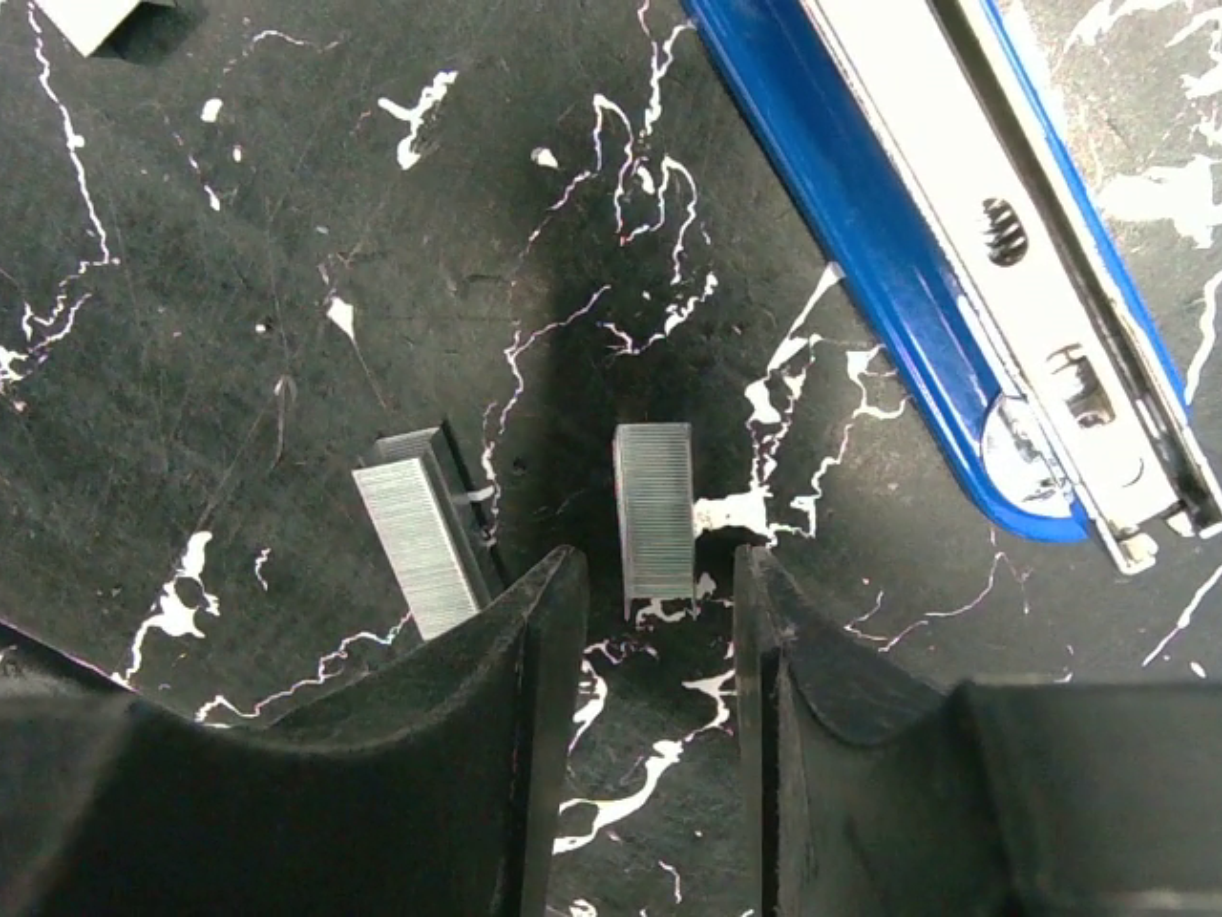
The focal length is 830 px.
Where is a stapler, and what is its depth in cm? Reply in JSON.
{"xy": [884, 94], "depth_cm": 9.4}
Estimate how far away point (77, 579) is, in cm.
15.8
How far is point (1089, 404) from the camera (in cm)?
10.8
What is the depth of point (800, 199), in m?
0.120
